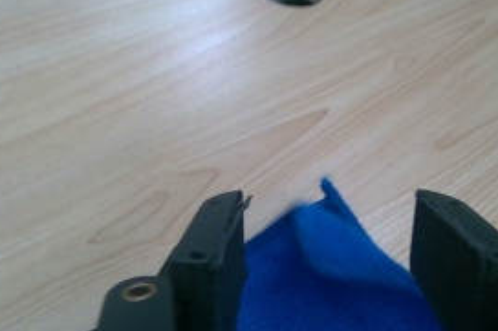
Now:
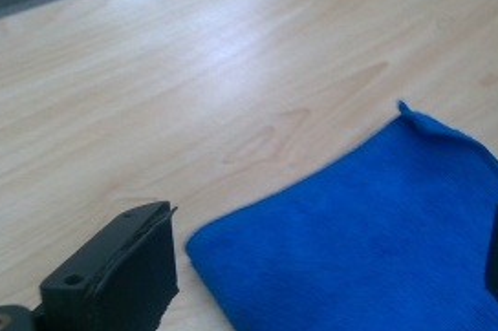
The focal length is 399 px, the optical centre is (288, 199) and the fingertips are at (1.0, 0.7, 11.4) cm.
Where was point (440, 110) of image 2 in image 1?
[384, 179]
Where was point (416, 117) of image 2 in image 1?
[339, 202]
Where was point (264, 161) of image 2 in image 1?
[144, 243]
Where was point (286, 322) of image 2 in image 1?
out of view
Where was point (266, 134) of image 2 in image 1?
[156, 202]
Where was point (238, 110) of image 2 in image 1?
[127, 165]
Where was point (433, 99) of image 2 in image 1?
[377, 163]
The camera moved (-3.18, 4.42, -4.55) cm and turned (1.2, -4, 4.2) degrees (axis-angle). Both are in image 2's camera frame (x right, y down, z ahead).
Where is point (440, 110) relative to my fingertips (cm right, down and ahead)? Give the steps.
Same point in image 1: (384, 179)
Lens distortion: small
With the camera's turn undone = (384, 179) rotated by (-1.2, 4, -4.2) degrees = (412, 179)
Disparity in y = 179 - 110 = 69 px
Pixels from centre = 179 - 199 = -20 px
Depth = (focal length · move down - pixels from centre · move ahead) / disparity = (399 · 4.42 - (-20) · (-4.55)) / 69 = (1763.58 - 91) / 69 = 1672.58 / 69 = 24.2 cm
Right of the camera = (x - centre x) · depth / focal length = (440 - 288) · 24.2 / 399 = 9.2 cm
Down from the camera = (y - centre y) · depth / focal length = (110 - 199) · 24.2 / 399 = -5.4 cm
From the fingertips = (right, down, depth) - fingertips = (9.2, -5.4, 24.2) - (1.0, 0.7, 11.4) = (8.2, -6.1, 12.8) cm
Between the fingers? no
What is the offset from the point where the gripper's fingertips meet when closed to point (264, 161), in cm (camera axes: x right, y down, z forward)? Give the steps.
Same point in image 1: (144, 243)
Lens distortion: small
With the camera's turn undone = (144, 243) rotated by (-1.2, 4, -4.2) degrees = (178, 260)
Disparity in y = 260 - 161 = 99 px
Pixels from centre = 260 - 199 = 61 px
Depth = (focal length · move down - pixels from centre · move ahead) / disparity = (399 · 4.42 - 61 · (-4.55)) / 99 = (1763.58 - (-277.55)) / 99 = 2041.13 / 99 = 20.6 cm
Right of the camera = (x - centre x) · depth / focal length = (264 - 288) · 20.6 / 399 = -1.2 cm
Down from the camera = (y - centre y) · depth / focal length = (161 - 199) · 20.6 / 399 = -2.0 cm
From the fingertips = (right, down, depth) - fingertips = (-1.2, -2.0, 20.6) - (1.0, 0.7, 11.4) = (-2.2, -2.7, 9.2) cm
Between the fingers? no
